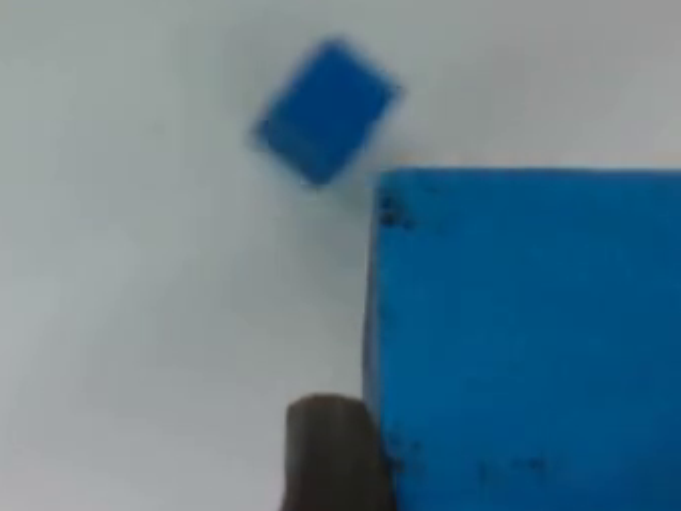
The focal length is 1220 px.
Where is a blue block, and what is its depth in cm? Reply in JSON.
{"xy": [321, 119], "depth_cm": 34.2}
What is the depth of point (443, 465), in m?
0.096
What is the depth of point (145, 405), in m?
0.343
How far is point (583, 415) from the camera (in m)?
0.096
